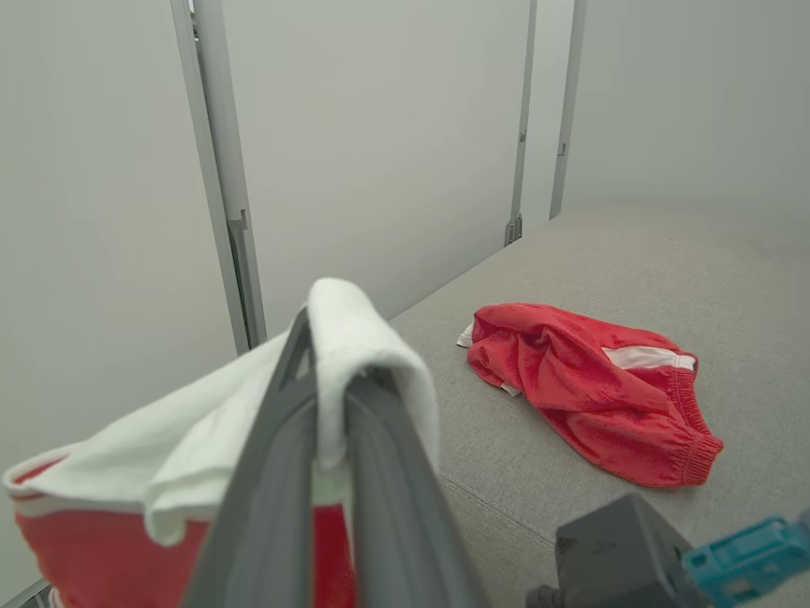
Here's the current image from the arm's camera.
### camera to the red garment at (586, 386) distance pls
approximately 41.0 cm

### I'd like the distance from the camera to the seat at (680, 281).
approximately 70.3 cm

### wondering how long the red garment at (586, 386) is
approximately 25.6 cm

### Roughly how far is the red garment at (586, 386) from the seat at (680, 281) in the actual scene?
approximately 43.5 cm

